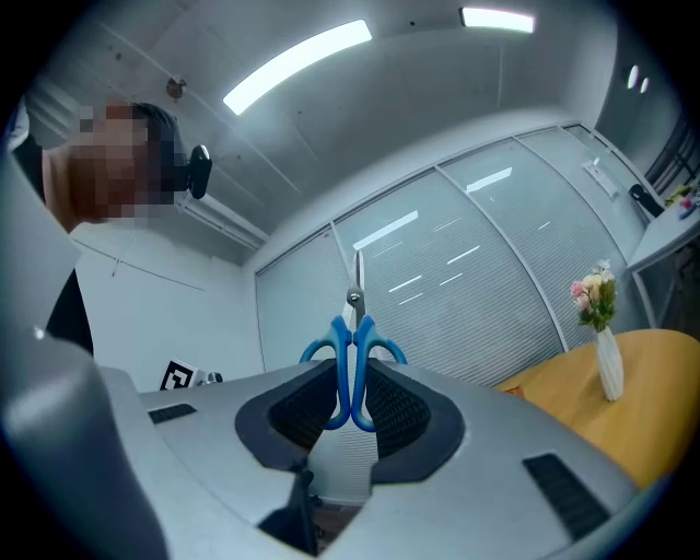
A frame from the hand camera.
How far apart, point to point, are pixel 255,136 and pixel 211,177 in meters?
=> 0.81 m
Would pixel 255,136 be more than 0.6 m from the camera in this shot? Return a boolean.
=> true
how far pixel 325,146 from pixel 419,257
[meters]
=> 1.93 m
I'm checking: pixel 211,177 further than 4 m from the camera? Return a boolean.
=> false
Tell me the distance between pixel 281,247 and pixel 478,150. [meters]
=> 2.25 m
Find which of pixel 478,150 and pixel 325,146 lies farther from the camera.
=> pixel 325,146
